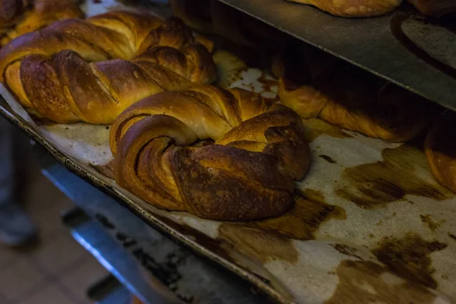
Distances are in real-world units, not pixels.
Tell me the distance between pixel 125,39 and pixel 264,224.
roughly 26.5 centimetres
Let me know the depth of pixel 264,224.
roughly 55.9 centimetres
Report the depth value at the braided pastry at pixel 216,166.
roughly 55.2 centimetres
